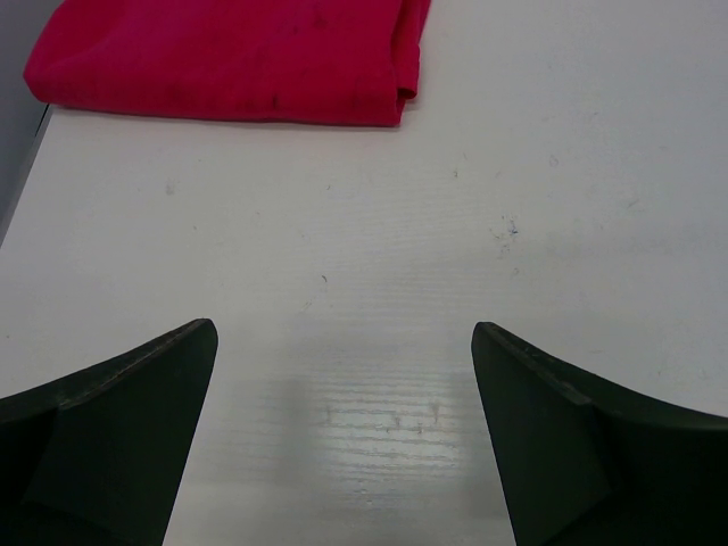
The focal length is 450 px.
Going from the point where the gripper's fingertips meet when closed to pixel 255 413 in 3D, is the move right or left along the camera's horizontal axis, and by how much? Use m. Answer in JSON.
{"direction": "left", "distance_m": 0.041}

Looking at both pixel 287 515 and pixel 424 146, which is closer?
pixel 287 515

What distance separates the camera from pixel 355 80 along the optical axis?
23.4 centimetres

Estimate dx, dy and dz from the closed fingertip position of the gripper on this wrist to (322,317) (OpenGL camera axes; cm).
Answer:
(-1.2, -0.1, -6.2)

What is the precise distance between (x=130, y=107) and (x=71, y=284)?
11.5 cm

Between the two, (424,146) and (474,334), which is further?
(424,146)

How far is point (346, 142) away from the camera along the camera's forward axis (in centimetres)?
25.3

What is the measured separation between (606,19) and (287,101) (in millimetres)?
200

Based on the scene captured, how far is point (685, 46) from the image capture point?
0.250 meters

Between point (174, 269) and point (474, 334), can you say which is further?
point (174, 269)

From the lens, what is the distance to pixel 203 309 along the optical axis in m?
0.222

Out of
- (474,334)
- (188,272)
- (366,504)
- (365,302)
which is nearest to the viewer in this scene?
(474,334)

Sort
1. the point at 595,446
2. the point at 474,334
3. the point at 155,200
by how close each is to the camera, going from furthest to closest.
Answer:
the point at 155,200
the point at 474,334
the point at 595,446

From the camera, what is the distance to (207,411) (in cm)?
20.0

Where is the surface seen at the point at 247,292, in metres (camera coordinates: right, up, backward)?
(-0.056, -0.006, -0.222)

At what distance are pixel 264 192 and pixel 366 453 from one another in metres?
0.147

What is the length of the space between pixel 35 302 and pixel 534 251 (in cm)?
26.1

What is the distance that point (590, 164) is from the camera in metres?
0.226

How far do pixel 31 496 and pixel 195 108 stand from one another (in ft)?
0.797

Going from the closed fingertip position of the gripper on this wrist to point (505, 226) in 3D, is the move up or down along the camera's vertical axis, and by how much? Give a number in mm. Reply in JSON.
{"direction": "up", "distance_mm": 43}

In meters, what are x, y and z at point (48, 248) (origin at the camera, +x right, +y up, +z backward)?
(-0.179, 0.018, -0.253)

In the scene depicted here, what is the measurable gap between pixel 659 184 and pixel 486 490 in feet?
0.551

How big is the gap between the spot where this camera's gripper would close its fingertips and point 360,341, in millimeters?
56

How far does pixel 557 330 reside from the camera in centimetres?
19.4

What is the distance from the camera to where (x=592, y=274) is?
0.202 metres

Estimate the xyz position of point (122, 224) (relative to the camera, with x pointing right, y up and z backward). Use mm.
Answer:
(-135, 32, -252)

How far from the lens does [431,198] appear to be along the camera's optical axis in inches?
9.08
